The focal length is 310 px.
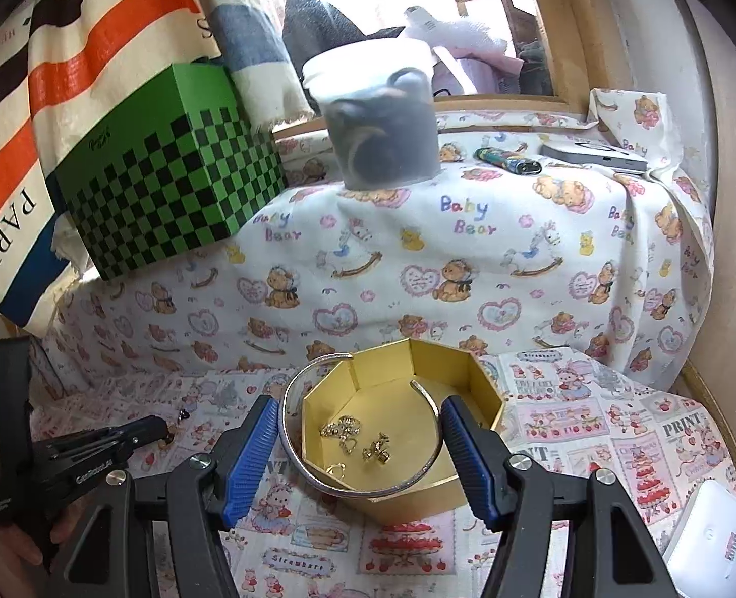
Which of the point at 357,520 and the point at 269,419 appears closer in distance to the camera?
the point at 269,419

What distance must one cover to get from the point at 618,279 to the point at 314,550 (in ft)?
0.974

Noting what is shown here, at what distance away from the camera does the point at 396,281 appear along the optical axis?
226mm

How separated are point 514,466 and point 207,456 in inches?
3.39

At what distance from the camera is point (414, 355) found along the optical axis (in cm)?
23.4

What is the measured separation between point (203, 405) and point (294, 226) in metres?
0.193

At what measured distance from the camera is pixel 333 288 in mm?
235

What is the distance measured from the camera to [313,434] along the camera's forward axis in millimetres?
184

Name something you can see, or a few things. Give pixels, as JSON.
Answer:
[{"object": "silver cuff bangle", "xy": [285, 433]}, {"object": "white pouch", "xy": [714, 540]}]

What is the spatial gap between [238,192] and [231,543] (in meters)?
0.244

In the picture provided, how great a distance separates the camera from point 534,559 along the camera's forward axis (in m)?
0.038

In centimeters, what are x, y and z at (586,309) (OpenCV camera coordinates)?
(18.3, 0.5, 21.2)

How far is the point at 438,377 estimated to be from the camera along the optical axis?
0.232 meters

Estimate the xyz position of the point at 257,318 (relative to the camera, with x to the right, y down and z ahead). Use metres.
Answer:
(-0.096, 0.017, 0.257)

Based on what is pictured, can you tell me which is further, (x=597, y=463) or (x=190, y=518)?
(x=597, y=463)

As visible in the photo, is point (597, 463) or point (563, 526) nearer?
point (563, 526)

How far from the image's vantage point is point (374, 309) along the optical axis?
24.0 centimetres

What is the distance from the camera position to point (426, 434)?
19.4 cm
